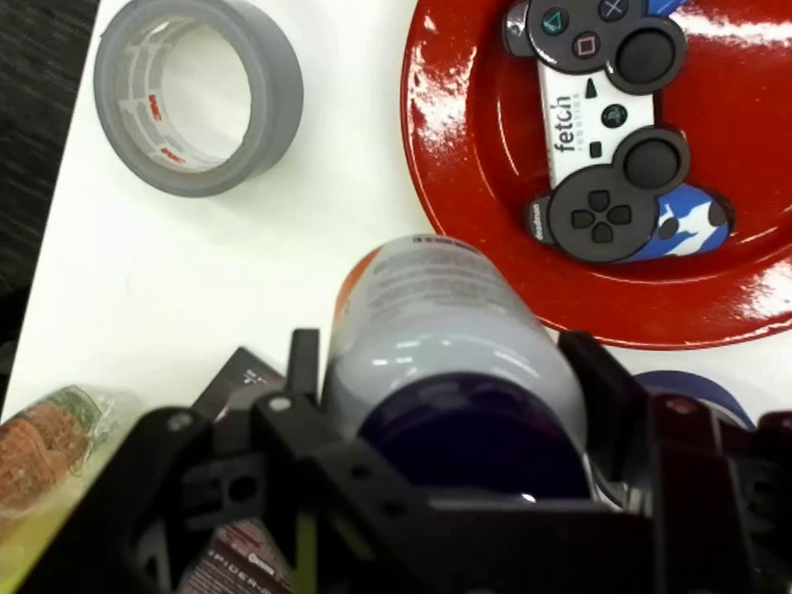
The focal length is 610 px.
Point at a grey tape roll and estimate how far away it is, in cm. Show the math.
Position in the image: (186, 172)
Endpoints: (96, 98), (303, 98)
Size in pixels = 303 - 96 = 207 px
True size ≈ 11.1 cm
Distance = focal length * true size / size in pixels = 610 * 11.1 / 207 = 32.7 cm
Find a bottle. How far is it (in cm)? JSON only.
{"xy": [453, 386], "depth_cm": 13.1}
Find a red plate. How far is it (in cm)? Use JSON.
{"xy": [761, 97], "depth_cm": 29.3}
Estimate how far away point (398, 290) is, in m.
0.17
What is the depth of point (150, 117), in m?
0.35
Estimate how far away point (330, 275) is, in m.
0.38
